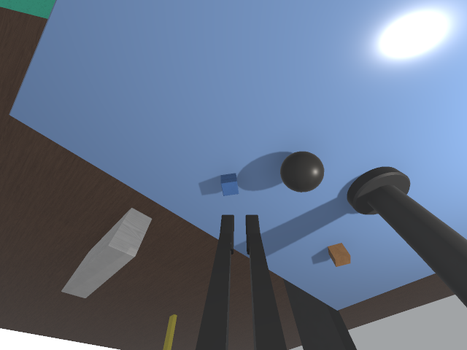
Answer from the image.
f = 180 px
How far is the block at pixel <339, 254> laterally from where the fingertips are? Right 8.4 inches
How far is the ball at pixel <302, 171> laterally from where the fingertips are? Right 3.1 inches
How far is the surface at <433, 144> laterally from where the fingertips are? Right 11.5 inches
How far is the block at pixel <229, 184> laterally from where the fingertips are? Left 0.5 inches
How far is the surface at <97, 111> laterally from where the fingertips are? Left 6.8 inches
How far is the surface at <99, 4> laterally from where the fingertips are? Left 5.2 inches
